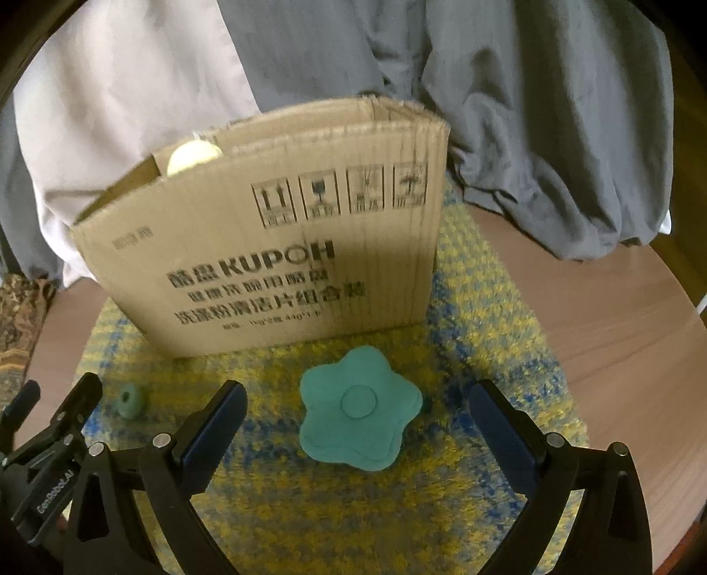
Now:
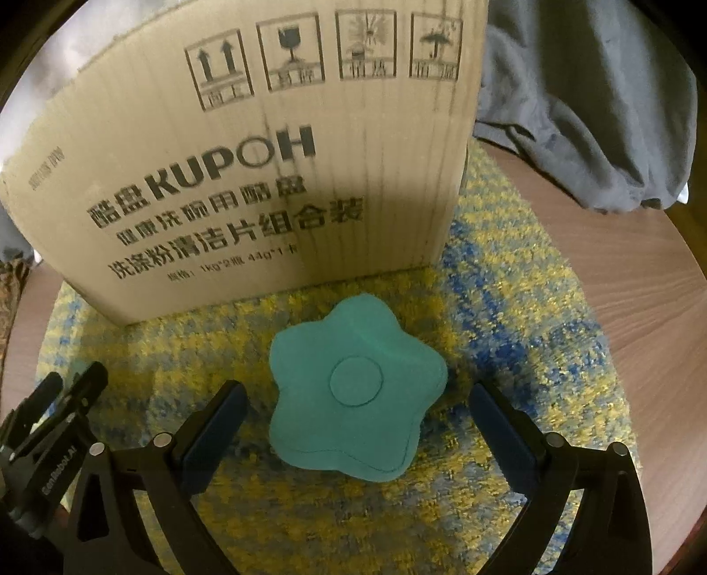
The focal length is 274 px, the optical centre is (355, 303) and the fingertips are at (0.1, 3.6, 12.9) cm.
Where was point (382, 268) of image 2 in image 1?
[380, 325]
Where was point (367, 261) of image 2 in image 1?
[369, 321]
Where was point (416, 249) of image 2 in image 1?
[405, 313]
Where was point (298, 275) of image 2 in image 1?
[319, 330]
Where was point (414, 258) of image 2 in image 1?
[403, 318]
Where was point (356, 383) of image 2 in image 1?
[359, 403]
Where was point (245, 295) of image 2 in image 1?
[280, 343]
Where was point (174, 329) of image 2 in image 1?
[220, 364]
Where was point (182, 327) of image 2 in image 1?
[227, 363]
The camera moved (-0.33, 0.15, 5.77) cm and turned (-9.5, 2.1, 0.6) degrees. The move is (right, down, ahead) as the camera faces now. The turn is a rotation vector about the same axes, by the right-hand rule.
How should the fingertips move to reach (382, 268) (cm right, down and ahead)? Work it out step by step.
In image 1: (380, 325)
Lens distortion: small
With the camera's turn undone = (380, 325) rotated by (9.5, -2.1, -0.6) degrees = (370, 279)
Disparity in x = 370 - 382 = -12 px
Pixels from centre = 370 - 355 = 15 px
Depth = (focal length * move right - pixels from centre * move ahead) / disparity = (274 * (-0.33) - 15 * 5.77) / (-12) = (-90.42 - 86.55) / (-12) = -176.97 / (-12) = 14.7 cm
Right of the camera = (x - centre x) * depth / focal length = (382 - 355) * 14.7 / 274 = 1.4 cm
Down from the camera = (y - centre y) * depth / focal length = (268 - 303) * 14.7 / 274 = -1.9 cm
Offset = (right, down, depth) - fingertips = (1.4, -1.9, 14.7) - (0.1, 3.6, 12.9) = (1.3, -5.5, 1.8) cm
Would the fingertips close on that exact spot? no
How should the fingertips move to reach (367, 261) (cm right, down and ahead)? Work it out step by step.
In image 1: (369, 321)
Lens distortion: small
With the camera's turn undone = (369, 321) rotated by (9.5, -2.1, -0.6) degrees = (359, 275)
Disparity in y = 275 - 261 = 14 px
Pixels from centre = 275 - 303 = -28 px
Depth = (focal length * move down - pixels from centre * move ahead) / disparity = (274 * 0.15 - (-28) * 5.77) / 14 = (41.1 - (-161.56)) / 14 = 202.66 / 14 = 14.5 cm
Right of the camera = (x - centre x) * depth / focal length = (367 - 355) * 14.5 / 274 = 0.6 cm
Down from the camera = (y - centre y) * depth / focal length = (261 - 303) * 14.5 / 274 = -2.2 cm
Offset = (right, down, depth) - fingertips = (0.6, -2.2, 14.5) - (0.1, 3.6, 12.9) = (0.5, -5.8, 1.6) cm
Would the fingertips close on that exact spot? no
